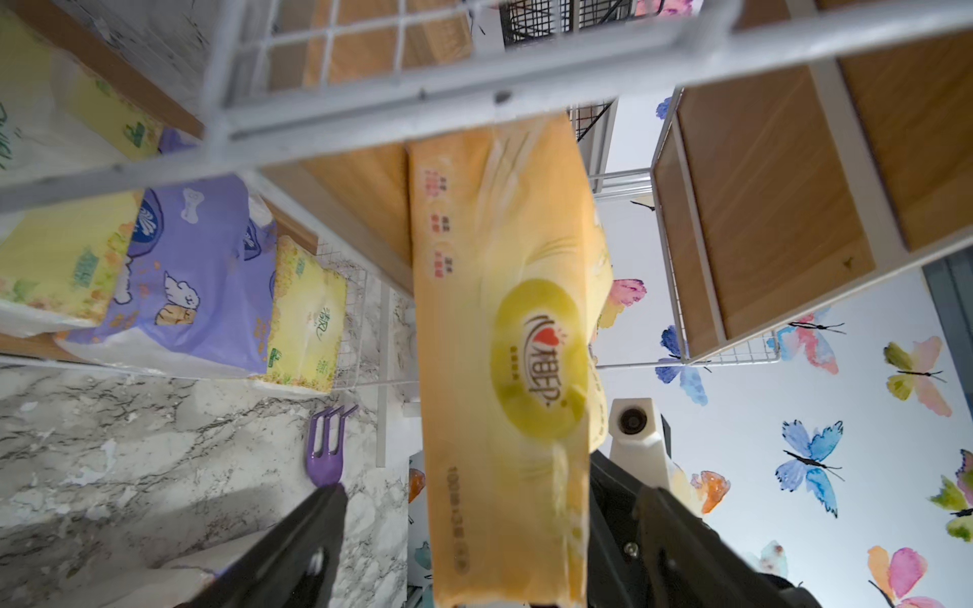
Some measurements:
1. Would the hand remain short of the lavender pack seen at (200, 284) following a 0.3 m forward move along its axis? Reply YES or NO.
NO.
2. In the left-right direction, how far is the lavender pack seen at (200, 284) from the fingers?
Left 0.190 m.
